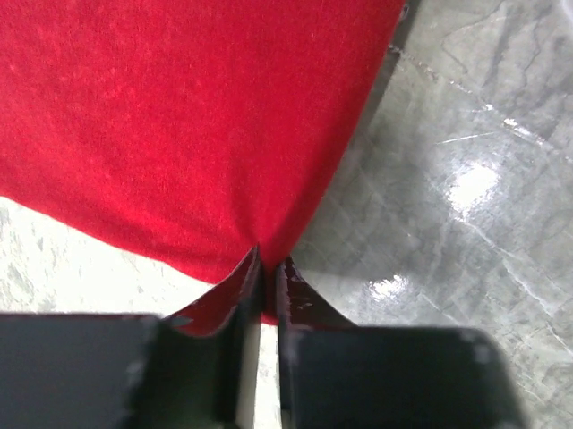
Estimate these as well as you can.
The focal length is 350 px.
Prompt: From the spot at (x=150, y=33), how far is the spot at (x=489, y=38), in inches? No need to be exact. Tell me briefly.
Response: A string stretched from the spot at (x=150, y=33) to the spot at (x=489, y=38) would measure 5 inches.

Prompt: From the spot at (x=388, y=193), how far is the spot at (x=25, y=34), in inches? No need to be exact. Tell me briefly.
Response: A string stretched from the spot at (x=388, y=193) to the spot at (x=25, y=34) would measure 6 inches.

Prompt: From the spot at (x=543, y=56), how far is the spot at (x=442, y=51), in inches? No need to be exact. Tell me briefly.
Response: A string stretched from the spot at (x=543, y=56) to the spot at (x=442, y=51) would measure 1 inch.

